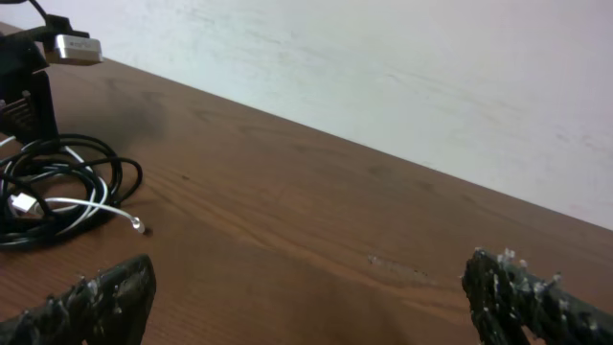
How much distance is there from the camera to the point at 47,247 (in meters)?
0.28

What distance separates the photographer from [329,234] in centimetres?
38.8

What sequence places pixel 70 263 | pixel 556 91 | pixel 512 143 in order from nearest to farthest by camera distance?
pixel 70 263, pixel 556 91, pixel 512 143

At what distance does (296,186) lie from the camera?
0.46 metres

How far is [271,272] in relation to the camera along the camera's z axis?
0.32 m

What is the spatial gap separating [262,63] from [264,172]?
0.27m

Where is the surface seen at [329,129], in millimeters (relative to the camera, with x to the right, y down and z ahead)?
(53, -87, 657)

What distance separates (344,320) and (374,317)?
0.108 ft

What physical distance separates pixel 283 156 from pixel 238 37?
279 mm

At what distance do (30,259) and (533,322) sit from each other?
34.3 centimetres

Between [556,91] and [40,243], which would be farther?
[556,91]

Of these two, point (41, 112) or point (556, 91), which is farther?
point (556, 91)

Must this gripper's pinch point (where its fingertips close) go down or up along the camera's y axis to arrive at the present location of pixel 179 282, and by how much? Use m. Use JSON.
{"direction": "down", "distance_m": 0.066}

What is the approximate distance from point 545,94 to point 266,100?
1.685 ft

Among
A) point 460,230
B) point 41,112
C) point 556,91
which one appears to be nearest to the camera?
point 41,112

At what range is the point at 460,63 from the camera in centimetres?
54.2

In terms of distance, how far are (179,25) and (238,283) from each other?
571 millimetres

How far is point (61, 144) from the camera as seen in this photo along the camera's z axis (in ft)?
1.06

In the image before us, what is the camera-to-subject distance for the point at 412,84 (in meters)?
0.58

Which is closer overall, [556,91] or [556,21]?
[556,21]

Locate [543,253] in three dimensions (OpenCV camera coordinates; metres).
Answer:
(0.368, 0.126, 0.472)

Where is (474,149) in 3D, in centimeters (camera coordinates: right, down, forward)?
(33.1, -4.1, 59.8)

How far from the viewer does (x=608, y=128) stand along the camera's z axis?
528 mm

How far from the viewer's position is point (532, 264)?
1.444 ft

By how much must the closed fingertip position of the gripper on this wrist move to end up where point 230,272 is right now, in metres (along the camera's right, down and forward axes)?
(-0.071, 0.064, 0.208)

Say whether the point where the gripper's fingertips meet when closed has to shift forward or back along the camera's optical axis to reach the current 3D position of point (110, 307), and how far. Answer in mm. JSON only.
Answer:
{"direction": "back", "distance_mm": 17}

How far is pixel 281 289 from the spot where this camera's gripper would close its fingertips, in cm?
22.2
